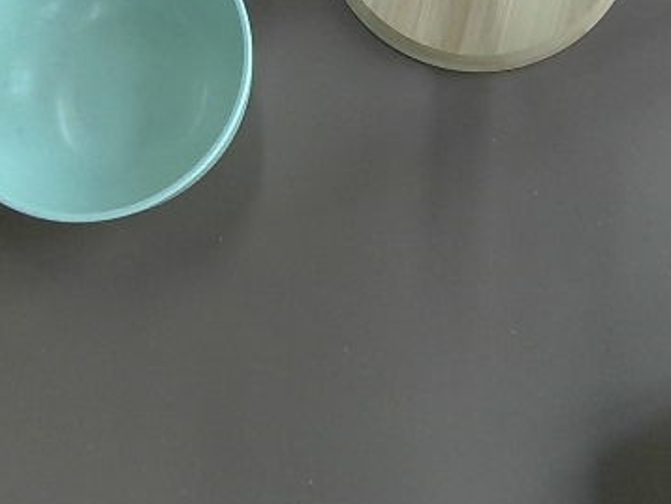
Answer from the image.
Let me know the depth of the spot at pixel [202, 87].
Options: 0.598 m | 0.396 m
0.396 m
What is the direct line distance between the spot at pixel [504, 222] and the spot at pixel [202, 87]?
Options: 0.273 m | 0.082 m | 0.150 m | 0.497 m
0.150 m
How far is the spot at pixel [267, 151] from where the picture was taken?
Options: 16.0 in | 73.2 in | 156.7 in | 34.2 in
16.0 in
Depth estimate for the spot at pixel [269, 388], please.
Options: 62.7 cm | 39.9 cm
39.9 cm
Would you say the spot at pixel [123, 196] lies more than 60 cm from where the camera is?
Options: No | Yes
No
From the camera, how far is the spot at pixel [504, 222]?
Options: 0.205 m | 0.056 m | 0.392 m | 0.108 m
0.392 m
